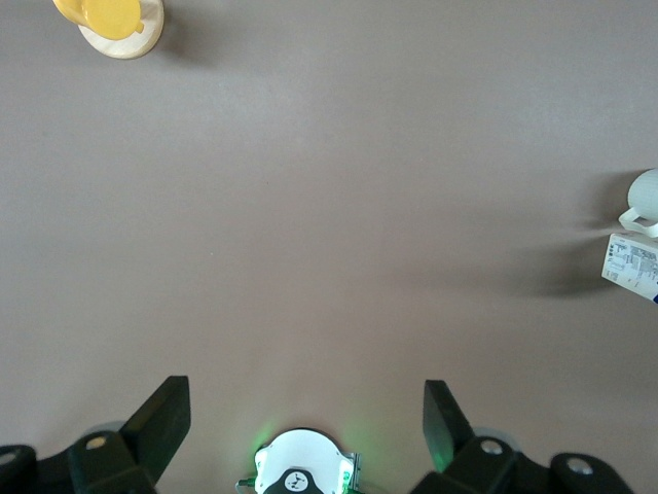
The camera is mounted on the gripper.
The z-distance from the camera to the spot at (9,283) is 28 inches.
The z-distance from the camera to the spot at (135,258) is 27 inches.
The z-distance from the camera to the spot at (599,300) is 25 inches.
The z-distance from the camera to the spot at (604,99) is 22 inches.
